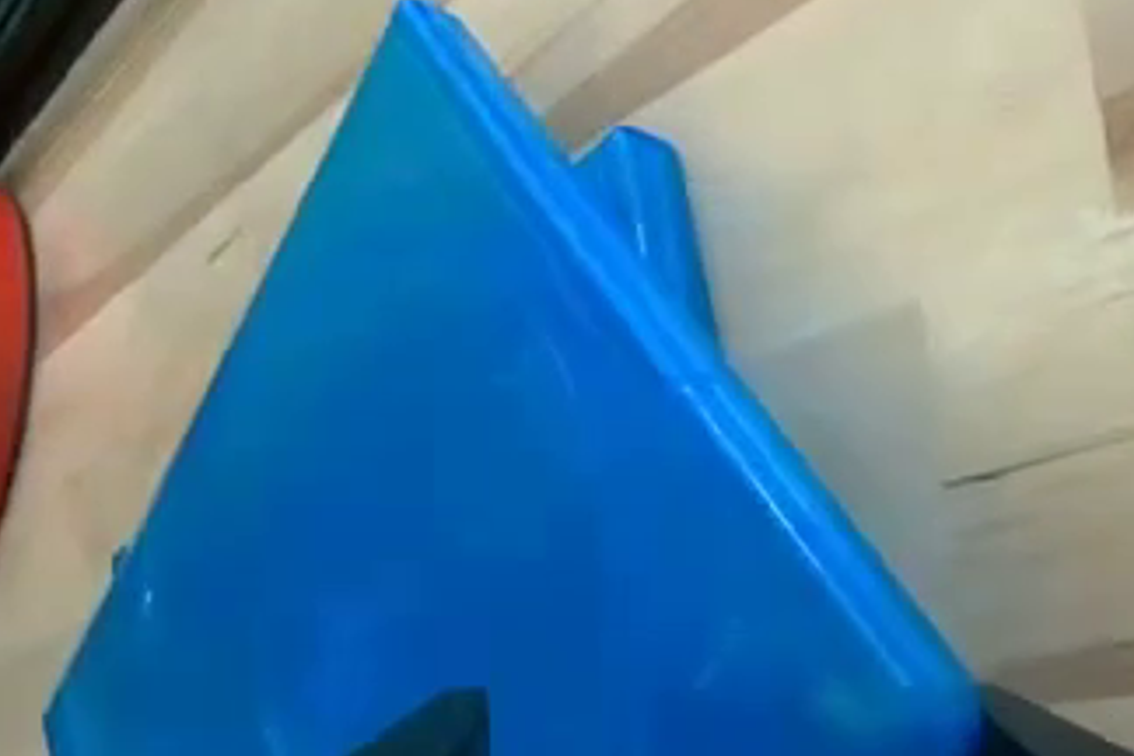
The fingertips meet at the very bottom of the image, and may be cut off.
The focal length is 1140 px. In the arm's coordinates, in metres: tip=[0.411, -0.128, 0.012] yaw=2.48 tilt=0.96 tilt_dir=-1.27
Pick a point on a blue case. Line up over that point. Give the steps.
Blue case: pixel (498, 502)
Going straight down, the gripper lands at: (733, 724)
Error right in the image ≈ -0.034 m
Error up in the image ≈ 0.026 m
Image right, in the arm's axes = (cos(yaw), sin(yaw)) = (cos(2.48), sin(2.48)) = (-0.789, 0.614)
Image up, in the arm's axes = (-sin(yaw), cos(yaw)) = (-0.614, -0.789)
Move = error right × image right + error up × image up = -0.034 × (-0.789, 0.614) + 0.026 × (-0.614, -0.789) = (0.011, -0.041) m
Target = tip + move = (0.411, -0.128) + (0.011, -0.041) = (0.422, -0.169) m
Length of the move = √(0.011² + (-0.041)²) = 0.042 m
Already lined up (within 0.02 m)? 0.042 ≥ 0.02, so no
